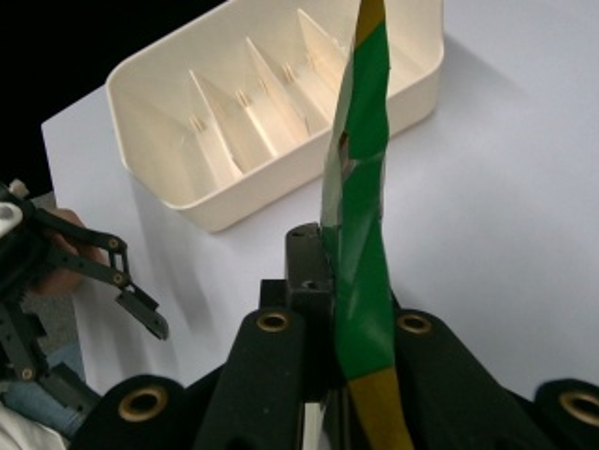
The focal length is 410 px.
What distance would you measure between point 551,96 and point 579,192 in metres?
0.084

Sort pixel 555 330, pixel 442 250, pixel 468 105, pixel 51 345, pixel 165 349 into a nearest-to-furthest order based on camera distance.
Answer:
pixel 555 330 → pixel 442 250 → pixel 165 349 → pixel 468 105 → pixel 51 345

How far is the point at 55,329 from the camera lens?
115.9 centimetres

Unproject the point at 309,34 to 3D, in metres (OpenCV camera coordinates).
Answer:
(0.009, -0.164, 0.350)

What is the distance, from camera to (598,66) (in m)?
0.302

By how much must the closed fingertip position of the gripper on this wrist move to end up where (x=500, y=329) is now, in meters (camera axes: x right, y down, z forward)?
(0.109, 0.051, 0.119)

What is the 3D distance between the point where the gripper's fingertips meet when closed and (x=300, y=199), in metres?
0.209

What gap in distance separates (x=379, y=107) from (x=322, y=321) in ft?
0.138

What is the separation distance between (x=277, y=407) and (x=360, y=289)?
0.025 m

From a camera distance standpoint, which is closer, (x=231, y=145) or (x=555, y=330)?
(x=555, y=330)

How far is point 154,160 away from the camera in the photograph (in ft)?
1.046

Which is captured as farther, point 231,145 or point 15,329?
point 231,145

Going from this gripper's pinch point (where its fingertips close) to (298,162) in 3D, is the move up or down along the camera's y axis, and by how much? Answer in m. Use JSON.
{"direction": "up", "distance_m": 0.051}

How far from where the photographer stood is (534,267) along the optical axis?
0.799ft

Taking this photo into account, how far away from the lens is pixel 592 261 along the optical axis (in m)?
0.236

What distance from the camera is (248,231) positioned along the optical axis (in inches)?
12.58

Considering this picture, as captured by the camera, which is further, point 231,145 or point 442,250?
point 231,145

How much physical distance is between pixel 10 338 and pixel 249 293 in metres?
0.147

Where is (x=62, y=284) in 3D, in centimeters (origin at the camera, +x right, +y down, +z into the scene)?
(-15.9, 4.0, 26.5)

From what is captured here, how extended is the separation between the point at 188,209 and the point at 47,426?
0.301m

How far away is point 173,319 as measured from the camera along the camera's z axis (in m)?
0.299

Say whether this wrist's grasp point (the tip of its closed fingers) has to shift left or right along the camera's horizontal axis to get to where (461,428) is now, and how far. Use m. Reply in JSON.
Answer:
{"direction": "right", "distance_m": 0.017}

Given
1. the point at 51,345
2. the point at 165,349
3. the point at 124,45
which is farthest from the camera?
the point at 51,345

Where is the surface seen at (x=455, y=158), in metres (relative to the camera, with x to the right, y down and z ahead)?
(0.112, -0.048, 0.298)

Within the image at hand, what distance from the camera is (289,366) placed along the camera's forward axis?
0.061m

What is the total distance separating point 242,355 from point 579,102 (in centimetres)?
32.3

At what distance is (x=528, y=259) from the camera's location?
247 millimetres
